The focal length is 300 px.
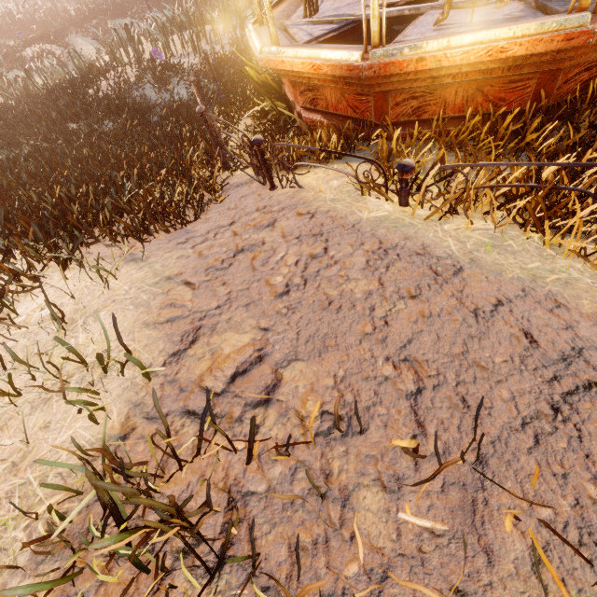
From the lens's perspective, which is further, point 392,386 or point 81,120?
point 81,120

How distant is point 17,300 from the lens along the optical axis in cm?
259

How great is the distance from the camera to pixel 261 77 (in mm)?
6180

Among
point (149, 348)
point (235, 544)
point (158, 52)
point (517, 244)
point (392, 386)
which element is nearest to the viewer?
point (235, 544)

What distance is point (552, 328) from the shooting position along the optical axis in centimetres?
173

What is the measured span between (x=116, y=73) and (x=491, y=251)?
11.7 meters

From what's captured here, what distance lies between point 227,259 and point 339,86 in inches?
125

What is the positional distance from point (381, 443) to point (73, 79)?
1328cm

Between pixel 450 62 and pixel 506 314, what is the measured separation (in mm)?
2932

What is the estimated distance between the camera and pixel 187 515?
4.15ft

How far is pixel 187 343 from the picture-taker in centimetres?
214

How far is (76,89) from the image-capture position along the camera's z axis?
9.05 metres

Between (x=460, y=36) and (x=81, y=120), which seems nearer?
(x=460, y=36)

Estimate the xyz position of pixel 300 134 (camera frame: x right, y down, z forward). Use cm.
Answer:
(4, -299, 546)

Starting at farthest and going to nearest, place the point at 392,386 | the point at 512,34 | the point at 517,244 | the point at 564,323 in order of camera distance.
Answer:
the point at 512,34 → the point at 517,244 → the point at 564,323 → the point at 392,386

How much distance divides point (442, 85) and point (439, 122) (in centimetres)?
40

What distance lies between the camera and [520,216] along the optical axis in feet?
9.14

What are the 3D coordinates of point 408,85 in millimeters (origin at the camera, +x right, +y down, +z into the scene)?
(1350, -2625, 3676)

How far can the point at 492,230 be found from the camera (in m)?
2.73

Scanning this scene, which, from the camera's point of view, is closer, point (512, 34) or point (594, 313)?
point (594, 313)

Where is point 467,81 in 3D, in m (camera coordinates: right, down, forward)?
(2.04, -2.61, 3.59)

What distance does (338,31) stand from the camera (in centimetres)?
484

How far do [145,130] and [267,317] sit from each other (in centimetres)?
805
